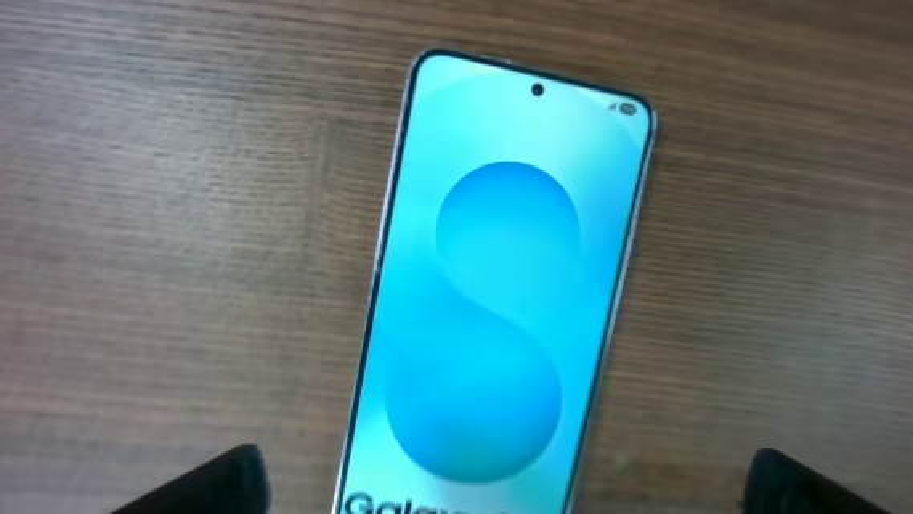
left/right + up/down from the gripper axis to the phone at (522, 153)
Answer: 0.003m to the right; 0.042m up.
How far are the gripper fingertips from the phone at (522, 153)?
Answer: 0.088m.
